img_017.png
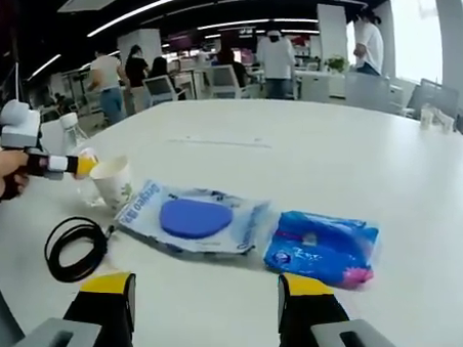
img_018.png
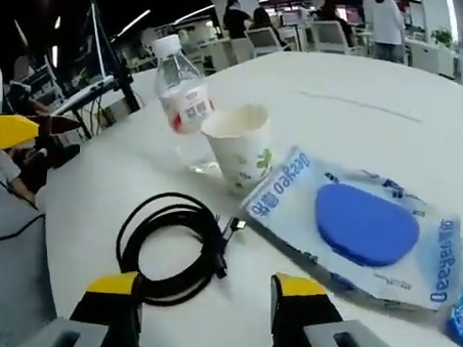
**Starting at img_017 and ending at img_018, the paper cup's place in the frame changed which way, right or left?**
right

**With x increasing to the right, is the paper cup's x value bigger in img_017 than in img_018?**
no

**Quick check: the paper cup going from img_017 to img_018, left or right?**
right

